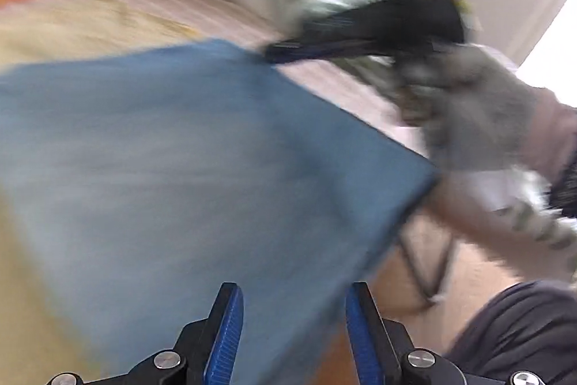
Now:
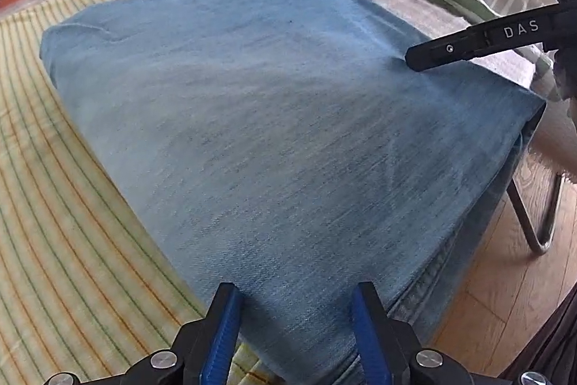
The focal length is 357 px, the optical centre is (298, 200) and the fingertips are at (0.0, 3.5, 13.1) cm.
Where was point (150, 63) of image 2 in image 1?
[65, 137]
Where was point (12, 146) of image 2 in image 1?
out of view
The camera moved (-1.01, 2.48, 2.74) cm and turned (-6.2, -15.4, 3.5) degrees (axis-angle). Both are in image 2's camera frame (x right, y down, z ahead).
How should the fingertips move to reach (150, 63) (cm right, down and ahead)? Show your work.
Same point in image 1: (65, 137)
Lens distortion: too large to triangulate
Depth by eye ≈ 16.3 cm
Right of the camera ≈ -7.7 cm
Down from the camera ≈ -7.1 cm
Offset = (right, down, depth) − fingertips = (-7.7, -7.1, 16.3) − (0.0, 3.5, 13.1) = (-7.7, -10.6, 3.2) cm
If I closed now, would that point be between the fingertips? no
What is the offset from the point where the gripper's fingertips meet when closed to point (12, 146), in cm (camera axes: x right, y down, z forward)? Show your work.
Same point in image 1: out of view, so can't triangulate
Depth by eye ≈ 15.6 cm
Right of the camera ≈ -16.6 cm
Down from the camera ≈ -3.1 cm
Offset = (right, down, depth) − fingertips = (-16.6, -3.1, 15.6) − (0.0, 3.5, 13.1) = (-16.6, -6.6, 2.5) cm
If I closed now, would that point be between the fingertips? no
